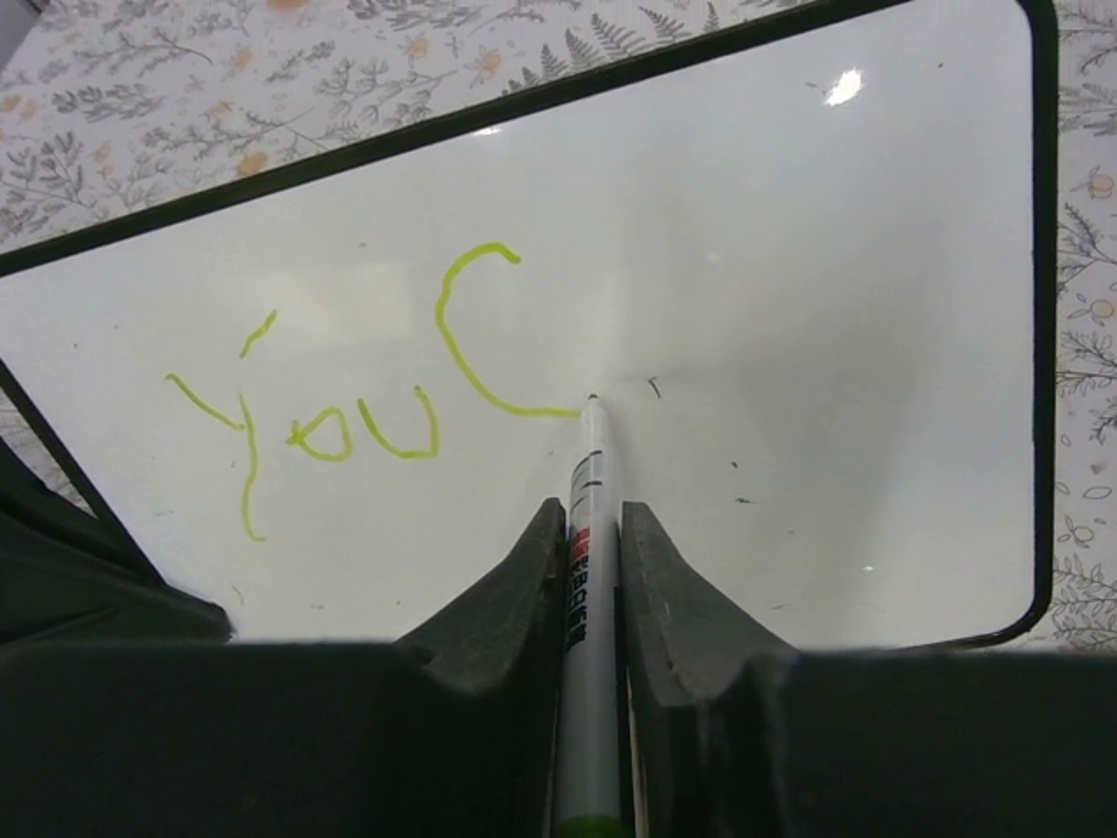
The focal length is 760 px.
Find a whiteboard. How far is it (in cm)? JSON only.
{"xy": [721, 245], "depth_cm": 20.2}
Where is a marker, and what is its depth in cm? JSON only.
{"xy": [587, 755], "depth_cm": 8.6}
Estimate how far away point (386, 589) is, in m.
0.258
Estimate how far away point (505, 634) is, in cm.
8.4
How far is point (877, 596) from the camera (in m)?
0.250
